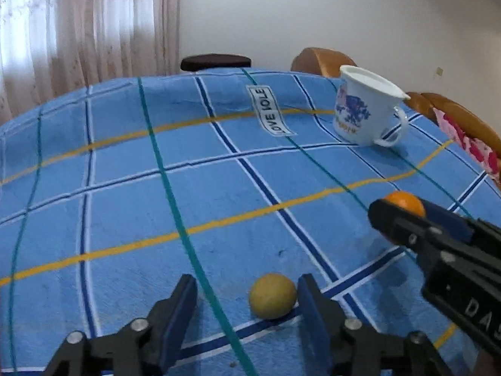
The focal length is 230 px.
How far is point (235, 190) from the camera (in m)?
0.192
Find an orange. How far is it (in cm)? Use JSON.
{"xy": [405, 201], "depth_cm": 11.8}
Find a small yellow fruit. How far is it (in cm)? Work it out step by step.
Position in the image: (273, 295)
Edge pixels: (272, 272), (272, 320)
Size in the image = 320 - 272 = 48 px
True size ≈ 2.6 cm
Depth = focal length × true size / size in the image = 230 × 2.6 / 48 = 12.5 cm
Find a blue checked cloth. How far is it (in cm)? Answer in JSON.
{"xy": [133, 205], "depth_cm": 17.1}
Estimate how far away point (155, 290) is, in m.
0.128
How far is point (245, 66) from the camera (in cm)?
158.7
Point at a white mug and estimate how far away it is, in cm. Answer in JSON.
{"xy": [363, 112], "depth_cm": 24.8}
